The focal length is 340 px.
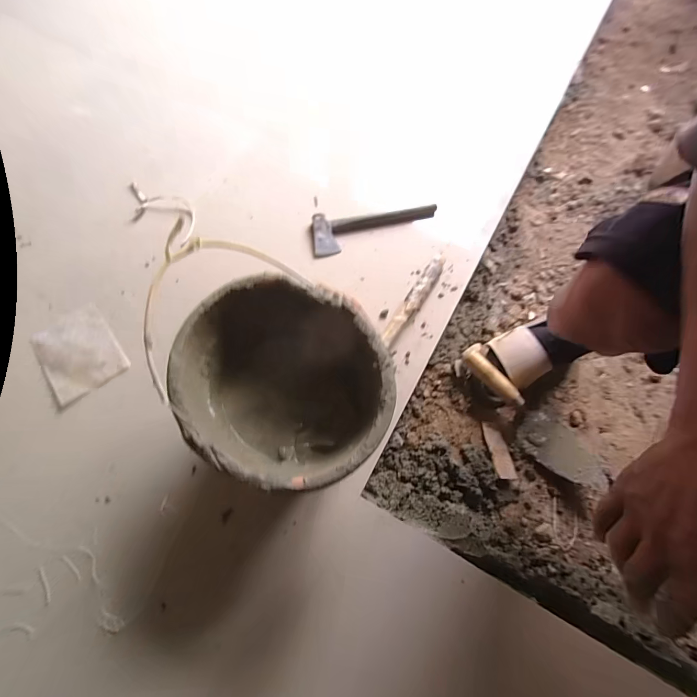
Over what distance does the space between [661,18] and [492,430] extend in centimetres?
144.4

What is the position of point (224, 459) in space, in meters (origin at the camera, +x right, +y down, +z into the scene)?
(-0.138, 0.124, 0.383)

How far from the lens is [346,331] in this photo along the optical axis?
548 mm

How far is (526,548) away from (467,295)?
46.4 cm

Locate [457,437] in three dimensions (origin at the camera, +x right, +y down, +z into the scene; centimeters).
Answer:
(19.8, 16.3, 62.6)

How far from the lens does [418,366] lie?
0.636 metres

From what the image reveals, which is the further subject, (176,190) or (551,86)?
(551,86)

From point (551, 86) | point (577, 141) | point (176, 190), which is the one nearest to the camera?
point (176, 190)

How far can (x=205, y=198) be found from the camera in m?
0.721

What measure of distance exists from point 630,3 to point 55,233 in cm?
176.5

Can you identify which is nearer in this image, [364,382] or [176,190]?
[364,382]

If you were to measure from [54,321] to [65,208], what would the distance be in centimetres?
26.2

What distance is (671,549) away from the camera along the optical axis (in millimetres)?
227

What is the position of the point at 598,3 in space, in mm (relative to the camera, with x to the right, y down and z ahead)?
(873, -1206, 1200)

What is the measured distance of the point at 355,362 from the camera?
1.771 feet

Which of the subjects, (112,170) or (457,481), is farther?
(112,170)

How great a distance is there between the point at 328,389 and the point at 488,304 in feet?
1.311

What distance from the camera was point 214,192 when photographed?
2.408ft

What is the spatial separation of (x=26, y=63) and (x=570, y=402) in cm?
155.8

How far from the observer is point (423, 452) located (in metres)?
0.601

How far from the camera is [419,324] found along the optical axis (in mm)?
657

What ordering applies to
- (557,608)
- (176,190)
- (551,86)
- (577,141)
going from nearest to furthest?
(557,608) → (176,190) → (577,141) → (551,86)

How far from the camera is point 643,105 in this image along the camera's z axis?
3.046 feet
